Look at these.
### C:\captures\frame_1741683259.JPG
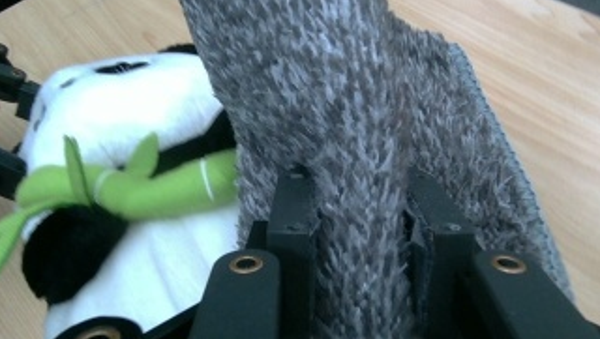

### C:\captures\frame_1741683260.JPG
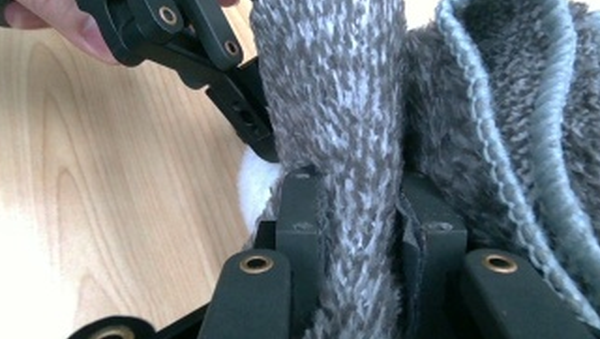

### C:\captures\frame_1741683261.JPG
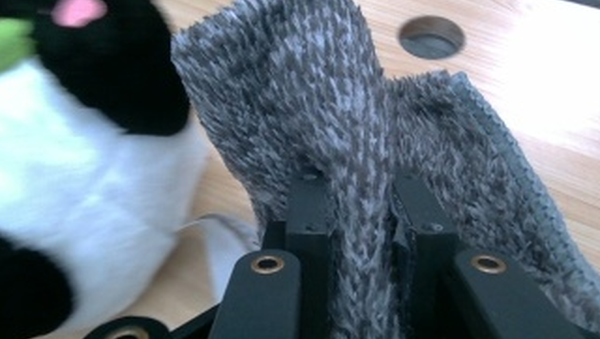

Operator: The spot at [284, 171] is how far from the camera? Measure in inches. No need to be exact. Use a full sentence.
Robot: The depth at the spot at [284, 171] is 4 in.
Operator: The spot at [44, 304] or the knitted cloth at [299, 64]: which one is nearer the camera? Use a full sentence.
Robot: Of the spot at [44, 304] and the knitted cloth at [299, 64], the lower depth value goes to the knitted cloth at [299, 64].
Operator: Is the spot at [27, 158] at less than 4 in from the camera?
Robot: no
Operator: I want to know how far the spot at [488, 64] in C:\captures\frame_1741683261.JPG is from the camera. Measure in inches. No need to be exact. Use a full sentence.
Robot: As far as I can tell, the spot at [488, 64] in C:\captures\frame_1741683261.JPG is 11 in from the camera.
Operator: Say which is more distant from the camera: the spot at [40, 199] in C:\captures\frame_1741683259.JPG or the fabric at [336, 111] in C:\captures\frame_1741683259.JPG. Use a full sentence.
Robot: Of the spot at [40, 199] in C:\captures\frame_1741683259.JPG and the fabric at [336, 111] in C:\captures\frame_1741683259.JPG, the camera is farther from the spot at [40, 199] in C:\captures\frame_1741683259.JPG.
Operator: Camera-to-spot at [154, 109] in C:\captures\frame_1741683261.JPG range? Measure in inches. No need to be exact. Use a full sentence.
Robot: Along the camera's viewing axis, the spot at [154, 109] in C:\captures\frame_1741683261.JPG is 7 in out.
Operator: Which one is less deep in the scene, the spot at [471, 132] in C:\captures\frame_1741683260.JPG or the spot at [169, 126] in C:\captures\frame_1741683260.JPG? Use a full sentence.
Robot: Of the spot at [169, 126] in C:\captures\frame_1741683260.JPG and the spot at [471, 132] in C:\captures\frame_1741683260.JPG, the one nearer the lens is the spot at [471, 132] in C:\captures\frame_1741683260.JPG.
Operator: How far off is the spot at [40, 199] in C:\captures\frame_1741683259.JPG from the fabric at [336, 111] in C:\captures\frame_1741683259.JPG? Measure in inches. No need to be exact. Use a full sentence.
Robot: The distance from the fabric at [336, 111] in C:\captures\frame_1741683259.JPG to the spot at [40, 199] in C:\captures\frame_1741683259.JPG is 5 in.
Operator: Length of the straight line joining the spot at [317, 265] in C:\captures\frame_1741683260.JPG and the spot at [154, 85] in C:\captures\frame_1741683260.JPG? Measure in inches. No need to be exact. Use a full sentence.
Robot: The straight-line distance between the spot at [317, 265] in C:\captures\frame_1741683260.JPG and the spot at [154, 85] in C:\captures\frame_1741683260.JPG is 8 in.
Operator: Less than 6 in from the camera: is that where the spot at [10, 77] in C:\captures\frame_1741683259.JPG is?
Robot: no
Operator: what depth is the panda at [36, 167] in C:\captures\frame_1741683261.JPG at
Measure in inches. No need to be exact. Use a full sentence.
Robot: Seen from the camera, the panda at [36, 167] in C:\captures\frame_1741683261.JPG lies at a depth of 6 in.
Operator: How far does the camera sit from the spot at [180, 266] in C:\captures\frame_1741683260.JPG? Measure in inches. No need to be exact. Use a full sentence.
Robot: The distance from the camera to the spot at [180, 266] in C:\captures\frame_1741683260.JPG is 8 in.
